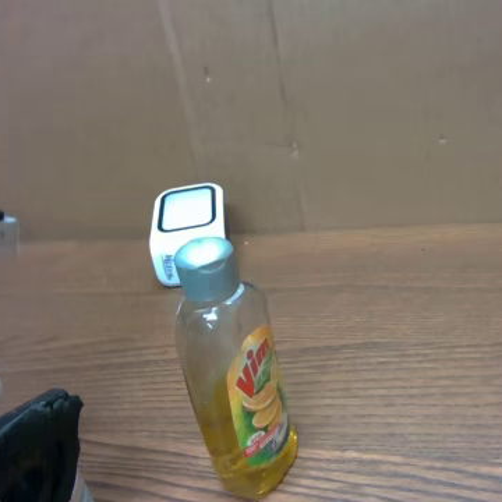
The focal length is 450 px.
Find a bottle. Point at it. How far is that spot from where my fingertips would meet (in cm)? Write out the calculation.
Where the fingertips would meet: pixel (315, 414), depth ≈ 9.5 cm
Bottle: pixel (223, 328), depth ≈ 24.0 cm
Ahead = object depth − fingertip depth = 24.0 − 9.5 = 14.5 cm
Right of the fingertips ≈ -4.9 cm
Down from the fingertips ≈ 0.7 cm
Distance = √(ahead² + right² + down²) = √(14.5² + (-4.9)² + 0.7²) = 15.3 cm
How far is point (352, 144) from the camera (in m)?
0.592
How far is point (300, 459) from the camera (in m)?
0.304
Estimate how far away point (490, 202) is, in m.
0.588
